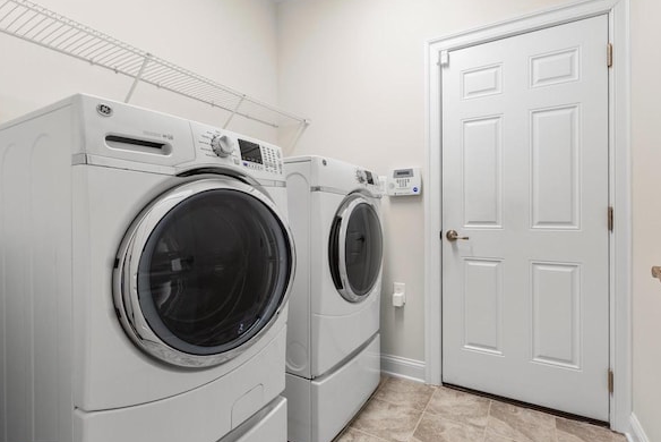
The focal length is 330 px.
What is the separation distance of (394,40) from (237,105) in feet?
3.57

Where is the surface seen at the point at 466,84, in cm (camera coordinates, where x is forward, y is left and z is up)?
(192, -79, 79)

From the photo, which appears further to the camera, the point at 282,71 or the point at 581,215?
the point at 282,71

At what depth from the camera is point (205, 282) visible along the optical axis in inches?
36.4

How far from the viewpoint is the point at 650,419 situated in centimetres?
126

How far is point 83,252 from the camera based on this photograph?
723 mm

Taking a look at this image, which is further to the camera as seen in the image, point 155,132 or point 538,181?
point 538,181

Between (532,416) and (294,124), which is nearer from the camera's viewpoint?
(532,416)

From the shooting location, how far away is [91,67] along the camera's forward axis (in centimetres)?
162

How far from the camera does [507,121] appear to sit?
1.80 metres

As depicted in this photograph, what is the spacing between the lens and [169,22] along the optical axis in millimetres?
1902

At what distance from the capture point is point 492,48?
1.84 m

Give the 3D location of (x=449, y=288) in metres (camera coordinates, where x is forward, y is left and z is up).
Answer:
(1.95, -0.71, -0.40)

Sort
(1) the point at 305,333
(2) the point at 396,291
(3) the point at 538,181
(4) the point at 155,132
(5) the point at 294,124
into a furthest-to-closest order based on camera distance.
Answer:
(5) the point at 294,124, (2) the point at 396,291, (3) the point at 538,181, (1) the point at 305,333, (4) the point at 155,132

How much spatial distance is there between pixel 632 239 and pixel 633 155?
0.38m

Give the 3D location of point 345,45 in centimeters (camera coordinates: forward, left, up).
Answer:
(233, -11, 121)

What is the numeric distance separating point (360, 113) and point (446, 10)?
761 mm

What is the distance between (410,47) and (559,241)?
4.67 feet

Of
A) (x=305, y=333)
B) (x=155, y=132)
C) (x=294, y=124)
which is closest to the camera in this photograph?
(x=155, y=132)

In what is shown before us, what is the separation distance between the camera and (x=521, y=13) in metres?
1.76

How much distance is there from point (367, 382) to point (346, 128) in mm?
1588

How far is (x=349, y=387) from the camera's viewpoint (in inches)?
61.6

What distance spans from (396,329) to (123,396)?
5.34 ft
